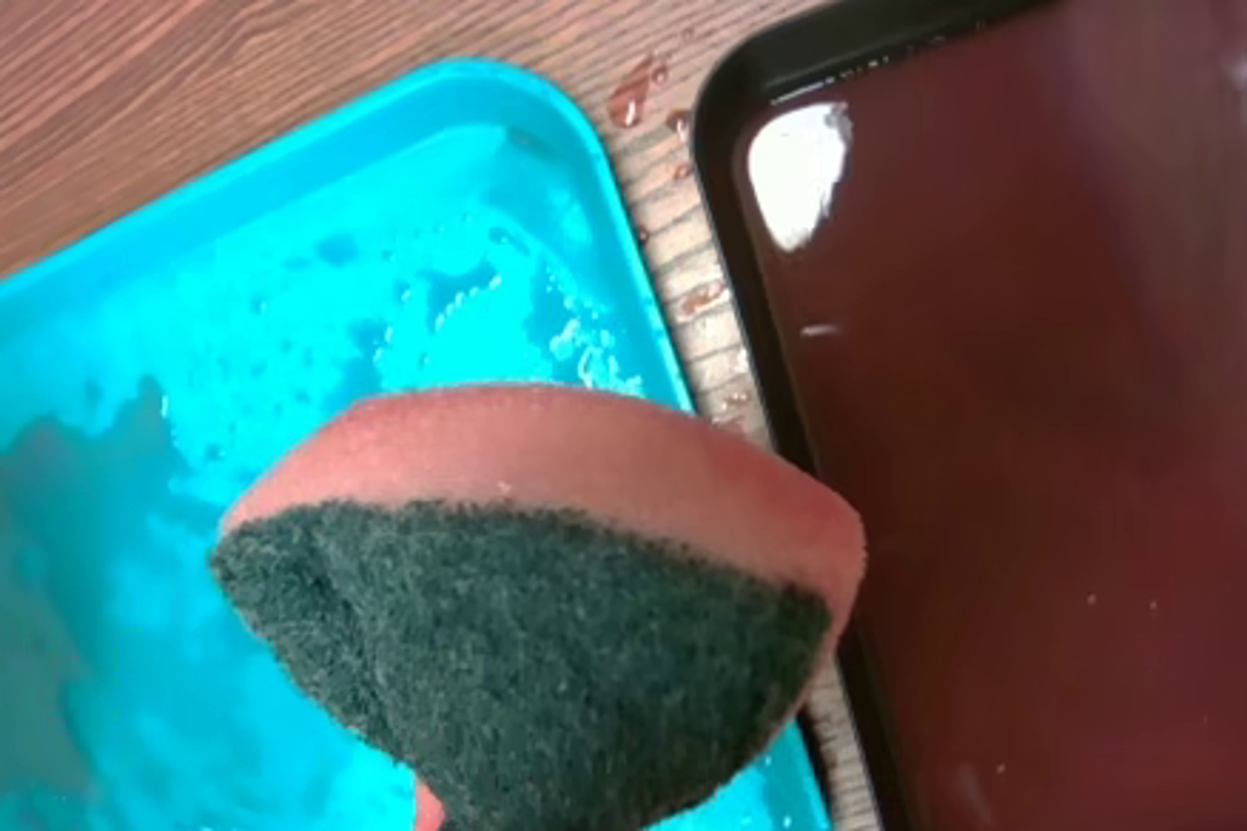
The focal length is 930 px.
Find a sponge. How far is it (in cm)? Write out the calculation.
Location: (530, 570)
Endpoints: (404, 400), (728, 778)
Size in the image = √((728 − 404)² + (778 − 400)²) = 498 px
Real size ≈ 4.1 cm
Distance = focal length × real size ÷ size in the image = 930 × 4.1 ÷ 498 = 7.7 cm
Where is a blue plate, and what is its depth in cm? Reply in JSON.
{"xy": [115, 829], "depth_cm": 36.8}
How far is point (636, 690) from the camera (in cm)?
7.3
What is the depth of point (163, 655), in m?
0.35
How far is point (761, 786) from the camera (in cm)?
29.1
